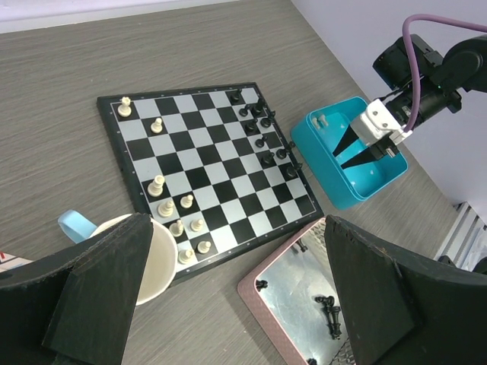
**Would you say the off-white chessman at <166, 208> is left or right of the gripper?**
Left, I think.

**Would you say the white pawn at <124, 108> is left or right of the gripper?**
Left, I think.

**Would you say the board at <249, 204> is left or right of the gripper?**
Right, I think.

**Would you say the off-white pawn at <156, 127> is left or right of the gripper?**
Left, I think.

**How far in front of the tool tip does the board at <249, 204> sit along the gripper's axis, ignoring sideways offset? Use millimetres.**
Around 184 millimetres forward.

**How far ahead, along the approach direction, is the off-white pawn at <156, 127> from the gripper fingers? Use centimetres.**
Close to 25.8 centimetres.

